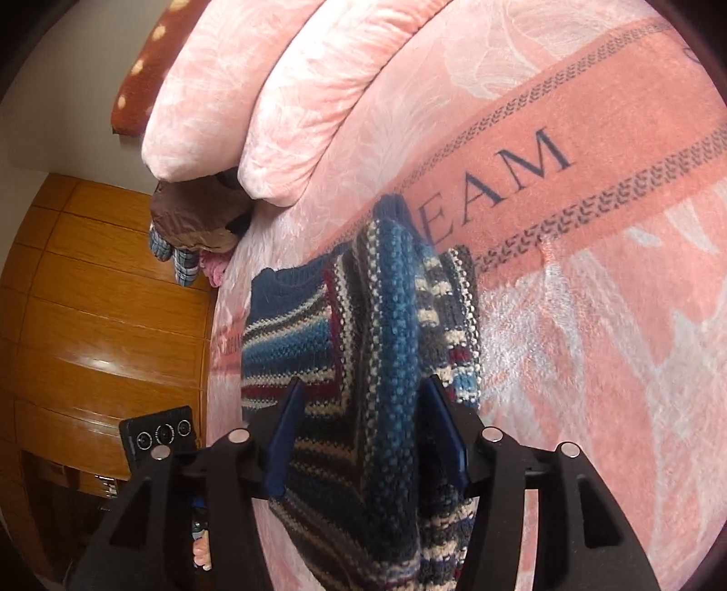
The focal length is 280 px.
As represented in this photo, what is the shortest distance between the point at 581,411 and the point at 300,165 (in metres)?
0.48

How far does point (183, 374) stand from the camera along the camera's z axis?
5.824ft

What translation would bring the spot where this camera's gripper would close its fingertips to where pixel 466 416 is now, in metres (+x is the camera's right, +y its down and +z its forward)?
(0.034, 0.000, -0.044)

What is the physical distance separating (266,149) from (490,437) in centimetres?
47.0

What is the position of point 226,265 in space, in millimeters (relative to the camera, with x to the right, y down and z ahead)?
(-548, -174, 1011)

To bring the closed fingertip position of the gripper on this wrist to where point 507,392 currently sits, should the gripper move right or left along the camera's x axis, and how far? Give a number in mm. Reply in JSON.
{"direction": "right", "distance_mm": 76}

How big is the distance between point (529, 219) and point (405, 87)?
0.922 feet

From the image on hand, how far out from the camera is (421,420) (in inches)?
4.22

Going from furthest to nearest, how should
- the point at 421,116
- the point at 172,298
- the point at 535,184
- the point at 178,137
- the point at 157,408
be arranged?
the point at 172,298 → the point at 157,408 → the point at 178,137 → the point at 421,116 → the point at 535,184

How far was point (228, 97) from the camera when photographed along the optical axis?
0.30 metres

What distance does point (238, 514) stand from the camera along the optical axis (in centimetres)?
4.6

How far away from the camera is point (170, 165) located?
34.7cm

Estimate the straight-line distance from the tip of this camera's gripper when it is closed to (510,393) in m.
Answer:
0.08

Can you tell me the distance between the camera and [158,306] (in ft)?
5.84

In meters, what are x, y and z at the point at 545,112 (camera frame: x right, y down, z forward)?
(0.131, -0.142, 0.132)

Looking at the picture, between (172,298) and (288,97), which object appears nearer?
(288,97)

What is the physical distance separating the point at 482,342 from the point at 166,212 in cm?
96.6

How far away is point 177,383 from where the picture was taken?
67.92 inches

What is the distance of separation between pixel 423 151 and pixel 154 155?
0.44 metres

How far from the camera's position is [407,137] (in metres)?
0.25

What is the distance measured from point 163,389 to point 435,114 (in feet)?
7.41

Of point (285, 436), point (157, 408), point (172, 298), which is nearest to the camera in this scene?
point (285, 436)

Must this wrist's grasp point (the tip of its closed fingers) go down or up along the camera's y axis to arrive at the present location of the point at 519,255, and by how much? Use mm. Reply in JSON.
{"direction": "up", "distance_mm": 67}

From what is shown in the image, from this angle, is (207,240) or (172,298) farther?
(172,298)

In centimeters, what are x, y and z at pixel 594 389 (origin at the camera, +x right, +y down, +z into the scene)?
(11.0, 3.8, 9.5)

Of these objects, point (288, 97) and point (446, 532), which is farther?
point (288, 97)

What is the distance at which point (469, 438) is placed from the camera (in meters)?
0.07
